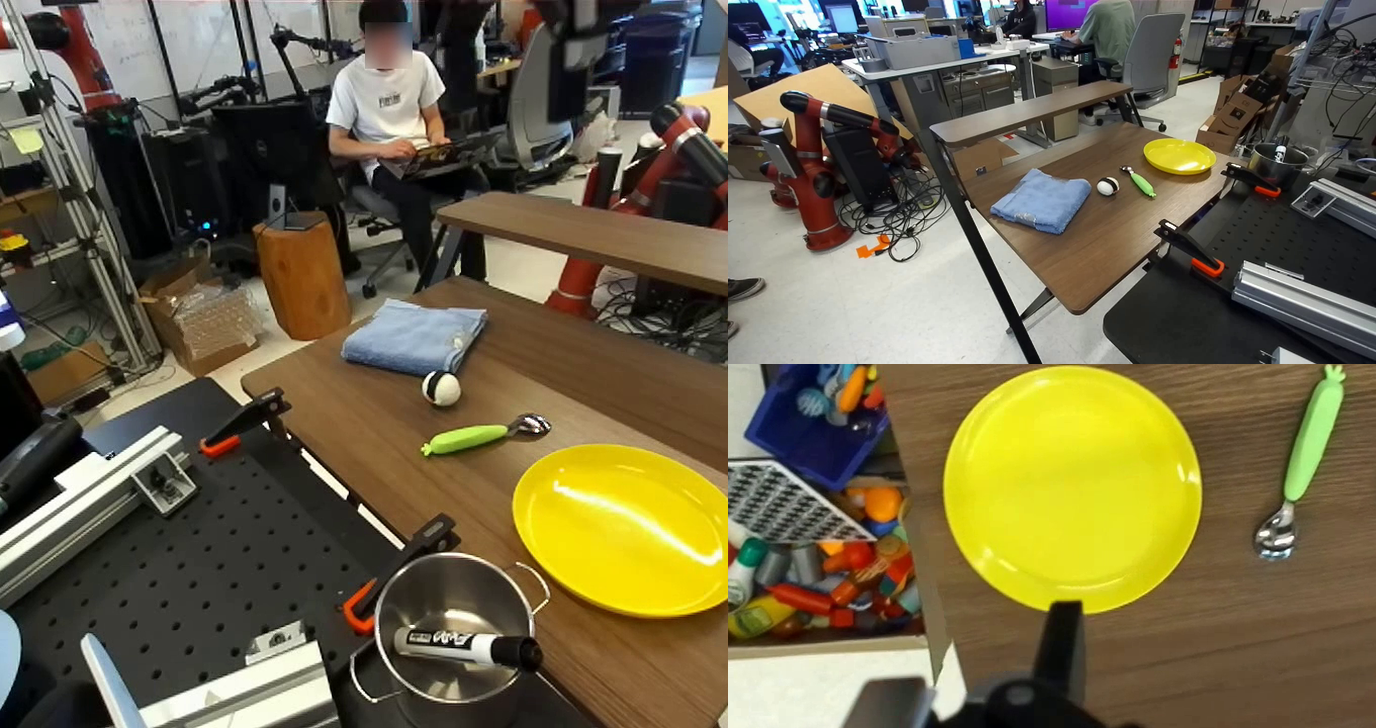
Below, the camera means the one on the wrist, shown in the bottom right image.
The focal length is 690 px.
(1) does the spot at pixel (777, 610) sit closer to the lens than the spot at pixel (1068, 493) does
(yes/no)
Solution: no
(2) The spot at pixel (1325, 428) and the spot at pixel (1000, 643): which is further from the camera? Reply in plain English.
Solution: That's the spot at pixel (1000, 643).
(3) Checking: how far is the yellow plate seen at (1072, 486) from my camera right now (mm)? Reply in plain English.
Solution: That's 518 mm.
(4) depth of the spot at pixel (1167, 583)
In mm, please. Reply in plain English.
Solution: About 528 mm from the camera.
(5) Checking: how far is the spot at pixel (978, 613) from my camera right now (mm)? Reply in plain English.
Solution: It's roughly 563 mm from the lens.
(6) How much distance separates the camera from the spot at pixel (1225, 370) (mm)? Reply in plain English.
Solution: About 471 mm from the camera.
